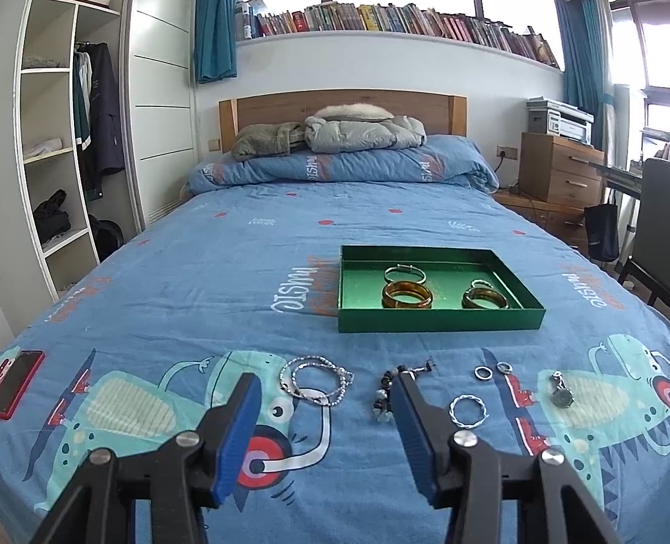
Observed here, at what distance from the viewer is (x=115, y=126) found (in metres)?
1.113

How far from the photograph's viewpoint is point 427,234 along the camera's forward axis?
75.9 centimetres

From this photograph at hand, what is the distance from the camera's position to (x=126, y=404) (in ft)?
0.926

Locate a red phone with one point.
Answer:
(15, 384)

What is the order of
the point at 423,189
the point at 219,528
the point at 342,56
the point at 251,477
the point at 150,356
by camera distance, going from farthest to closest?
the point at 342,56, the point at 423,189, the point at 150,356, the point at 251,477, the point at 219,528

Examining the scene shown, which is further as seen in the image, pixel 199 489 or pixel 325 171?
pixel 325 171

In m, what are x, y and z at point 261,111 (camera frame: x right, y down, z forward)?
(-0.456, -1.035, 1.761)

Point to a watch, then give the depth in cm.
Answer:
(562, 391), 26.7 cm

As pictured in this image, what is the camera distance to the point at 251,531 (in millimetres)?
175

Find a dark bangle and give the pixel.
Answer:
(484, 295)

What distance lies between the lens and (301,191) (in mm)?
1243

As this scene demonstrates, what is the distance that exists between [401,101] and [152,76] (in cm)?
147.3

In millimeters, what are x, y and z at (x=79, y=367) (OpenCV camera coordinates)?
(-378, 133, 329)

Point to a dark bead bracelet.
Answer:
(382, 394)

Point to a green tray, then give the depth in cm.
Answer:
(438, 319), 38.0 cm

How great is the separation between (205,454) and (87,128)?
5.228 ft

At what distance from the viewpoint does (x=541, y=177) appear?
160.6 centimetres

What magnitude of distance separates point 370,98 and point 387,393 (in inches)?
72.98

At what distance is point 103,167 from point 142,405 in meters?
1.326

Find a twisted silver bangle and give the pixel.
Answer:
(469, 410)

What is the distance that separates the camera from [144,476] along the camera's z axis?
0.057 meters

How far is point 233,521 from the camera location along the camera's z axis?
181 millimetres

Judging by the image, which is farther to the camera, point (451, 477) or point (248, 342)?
point (248, 342)
